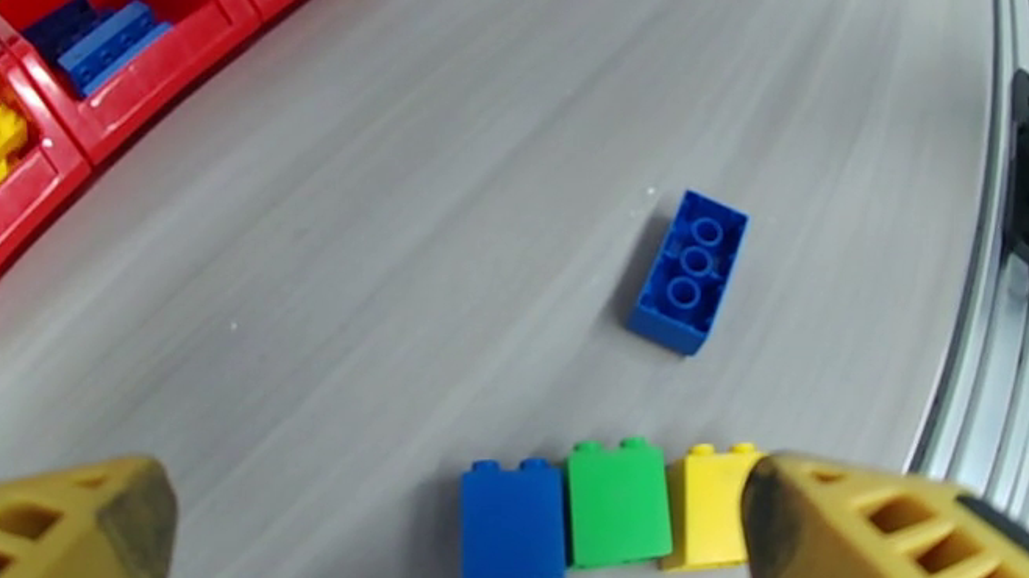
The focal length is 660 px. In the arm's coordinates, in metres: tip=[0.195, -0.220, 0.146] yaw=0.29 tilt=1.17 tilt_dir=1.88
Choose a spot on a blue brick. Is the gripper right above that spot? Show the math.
Blue brick: pixel (111, 42)
Going straight down, the gripper lands at: (460, 576)
Offset right in the picture ≈ -0.195 m
Offset up in the picture ≈ 0.257 m
Picture right, in the arm's axes = (cos(yaw), sin(yaw)) = (cos(0.29), sin(0.29)) = (0.958, 0.286)
Picture up, in the arm's axes = (-sin(yaw), cos(yaw)) = (-0.286, 0.958)
Move = offset right * picture right + offset up * picture up = -0.195 * (0.958, 0.286) + 0.257 * (-0.286, 0.958) = (-0.260, 0.190) m
New position = tip + move = (0.195, -0.220) + (-0.260, 0.190) = (-0.065, -0.030) m
Length of the move = sqrt((-0.260)^2 + 0.190^2) = 0.322 m
Lined up (within 0.02 m)? 0.322 >= 0.02, so no
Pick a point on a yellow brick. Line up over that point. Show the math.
Yellow brick: pixel (706, 481)
Going straight down, the gripper lands at: (460, 576)
Offset right in the picture ≈ 0.081 m
Offset up in the picture ≈ 0.025 m
Picture right, in the arm's axes = (cos(yaw), sin(yaw)) = (cos(0.29), sin(0.29)) = (0.958, 0.286)
Picture up, in the arm's axes = (-sin(yaw), cos(yaw)) = (-0.286, 0.958)
Move = offset right * picture right + offset up * picture up = 0.081 * (0.958, 0.286) + 0.025 * (-0.286, 0.958) = (0.070, 0.047) m
New position = tip + move = (0.195, -0.220) + (0.070, 0.047) = (0.265, -0.173) m
Length of the move = sqrt(0.070^2 + 0.047^2) = 0.084 m
Already lined up (within 0.02 m)? 0.084 >= 0.02, so no
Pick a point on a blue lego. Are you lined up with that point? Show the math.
Blue lego: pixel (689, 277)
Going straight down, the gripper lands at: (460, 576)
Offset right in the picture ≈ 0.094 m
Offset up in the picture ≈ 0.111 m
Picture right, in the arm's axes = (cos(yaw), sin(yaw)) = (cos(0.29), sin(0.29)) = (0.958, 0.286)
Picture up, in the arm's axes = (-sin(yaw), cos(yaw)) = (-0.286, 0.958)
Move = offset right * picture right + offset up * picture up = 0.094 * (0.958, 0.286) + 0.111 * (-0.286, 0.958) = (0.058, 0.133) m
New position = tip + move = (0.195, -0.220) + (0.058, 0.133) = (0.253, -0.087) m
Length of the move = sqrt(0.058^2 + 0.133^2) = 0.145 m
Lined up (within 0.02 m)? 0.145 >= 0.02, so no
